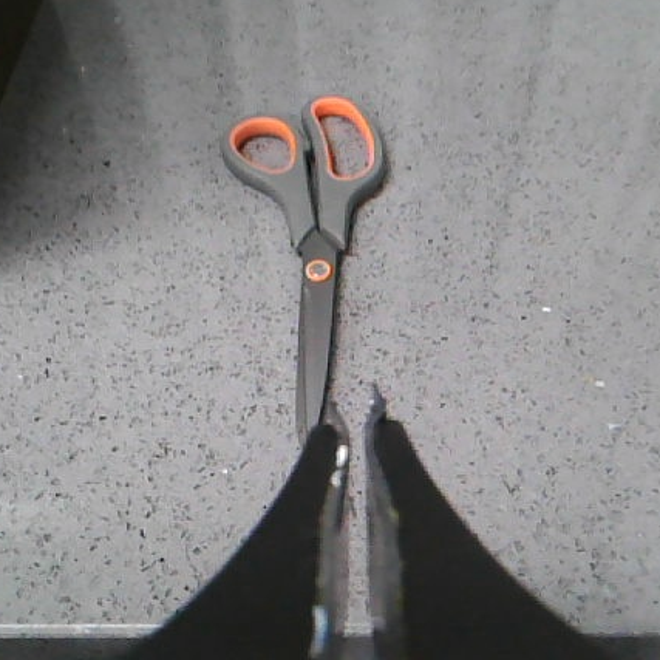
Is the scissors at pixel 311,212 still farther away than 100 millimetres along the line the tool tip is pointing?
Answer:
Yes
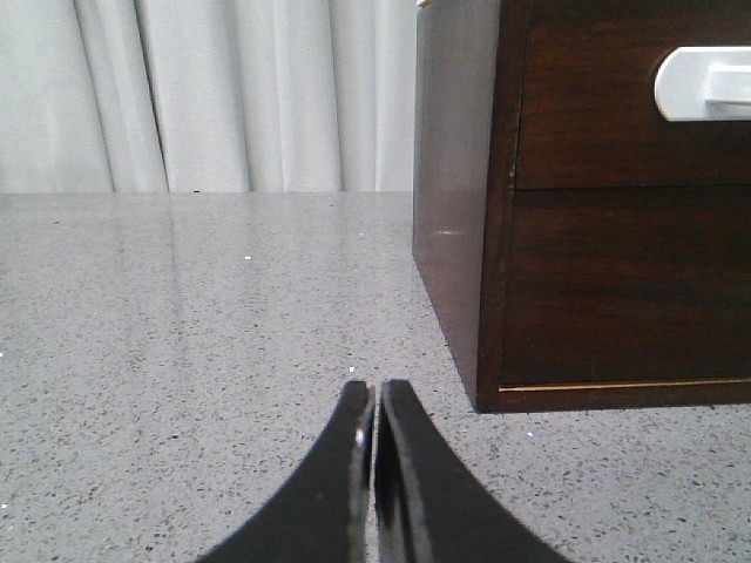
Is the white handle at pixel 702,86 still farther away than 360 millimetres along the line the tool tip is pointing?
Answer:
No
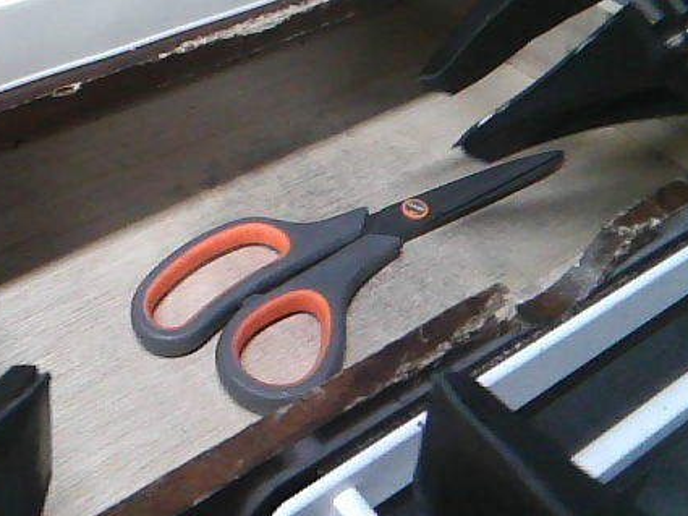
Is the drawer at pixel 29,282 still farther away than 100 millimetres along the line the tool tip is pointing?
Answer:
Yes
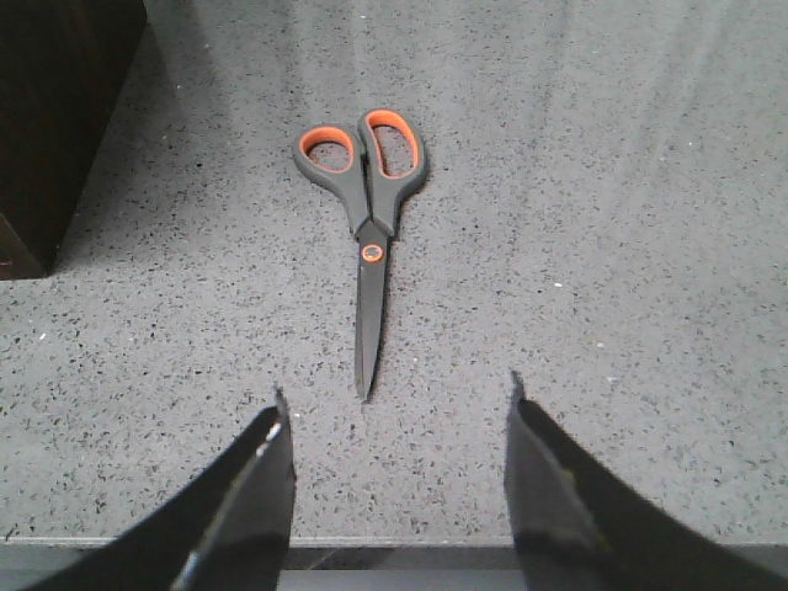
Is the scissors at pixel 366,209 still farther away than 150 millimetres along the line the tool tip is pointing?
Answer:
Yes
